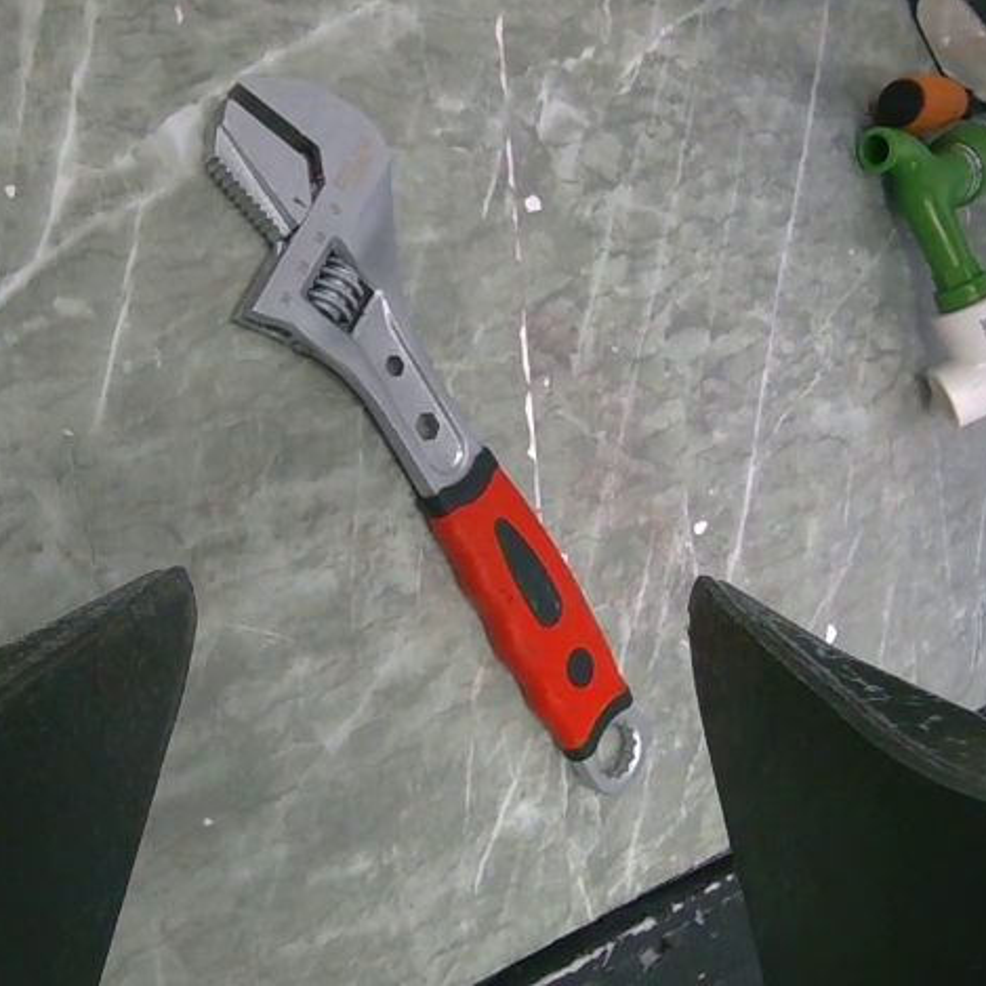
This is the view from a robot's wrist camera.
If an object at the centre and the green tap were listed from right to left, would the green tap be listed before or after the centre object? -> before
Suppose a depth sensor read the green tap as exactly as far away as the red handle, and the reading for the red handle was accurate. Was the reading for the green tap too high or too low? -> too low
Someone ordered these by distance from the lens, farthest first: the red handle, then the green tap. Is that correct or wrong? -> wrong
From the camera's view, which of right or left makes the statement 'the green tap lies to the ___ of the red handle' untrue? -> left
